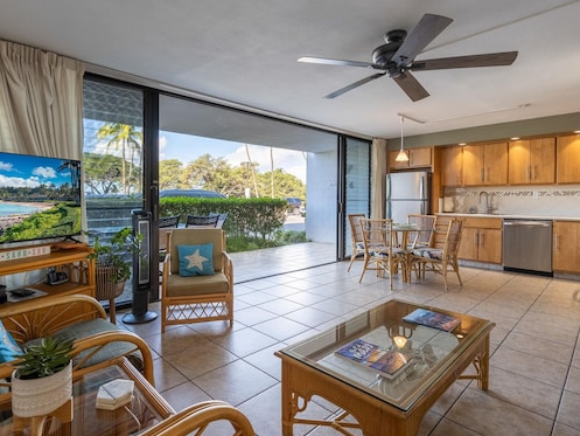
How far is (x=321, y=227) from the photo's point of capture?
8.52m

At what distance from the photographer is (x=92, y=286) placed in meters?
2.36

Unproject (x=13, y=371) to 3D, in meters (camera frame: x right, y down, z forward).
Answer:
(-0.96, 0.53, 1.07)

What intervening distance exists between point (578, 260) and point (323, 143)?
14.9ft

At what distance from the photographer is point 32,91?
2.44 meters

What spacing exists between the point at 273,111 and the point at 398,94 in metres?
1.67

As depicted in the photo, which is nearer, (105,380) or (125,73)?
(105,380)

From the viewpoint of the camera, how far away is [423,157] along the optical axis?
6.23 m

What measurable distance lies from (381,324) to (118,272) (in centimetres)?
211

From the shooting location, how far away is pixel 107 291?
267 cm

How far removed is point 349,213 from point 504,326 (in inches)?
135

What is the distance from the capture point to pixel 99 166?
3.00 metres

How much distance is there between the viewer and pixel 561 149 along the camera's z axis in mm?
5109

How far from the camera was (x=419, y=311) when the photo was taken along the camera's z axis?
230cm

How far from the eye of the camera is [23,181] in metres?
2.23

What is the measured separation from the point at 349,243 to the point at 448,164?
92.1 inches

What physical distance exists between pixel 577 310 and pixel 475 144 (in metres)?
3.22

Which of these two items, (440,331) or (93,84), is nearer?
(440,331)

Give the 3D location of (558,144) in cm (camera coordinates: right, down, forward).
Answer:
(405, -113, 514)

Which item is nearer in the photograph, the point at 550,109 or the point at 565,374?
the point at 565,374

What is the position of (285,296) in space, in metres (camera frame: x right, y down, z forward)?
(-0.07, 0.90, 3.79)

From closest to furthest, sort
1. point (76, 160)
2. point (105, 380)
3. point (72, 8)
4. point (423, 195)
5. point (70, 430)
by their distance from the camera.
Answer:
point (70, 430) < point (105, 380) < point (72, 8) < point (76, 160) < point (423, 195)

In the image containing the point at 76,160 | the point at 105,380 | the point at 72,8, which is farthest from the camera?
the point at 76,160
